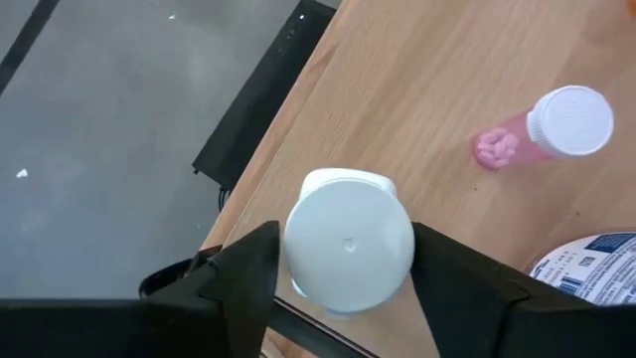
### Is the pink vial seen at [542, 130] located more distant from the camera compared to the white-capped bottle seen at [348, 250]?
Yes.

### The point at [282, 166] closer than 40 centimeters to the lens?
Yes.

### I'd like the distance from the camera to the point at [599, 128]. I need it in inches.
4.5 inches.

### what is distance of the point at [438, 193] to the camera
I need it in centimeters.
17.6 centimeters.

